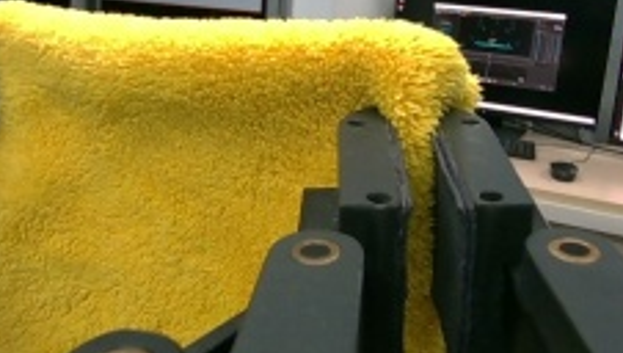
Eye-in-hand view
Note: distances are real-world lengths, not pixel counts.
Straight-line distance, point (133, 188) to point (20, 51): 1.9 in.
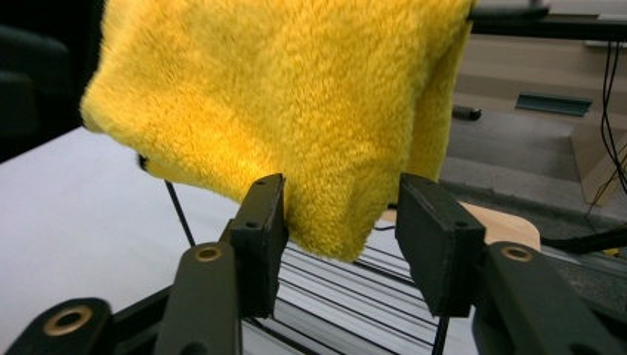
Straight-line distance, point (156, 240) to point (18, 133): 11.3 in.
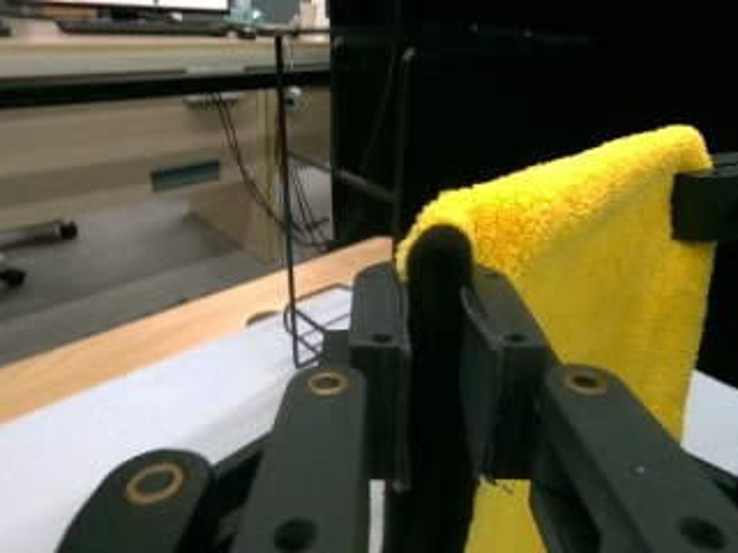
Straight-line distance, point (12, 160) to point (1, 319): 20.2 in.
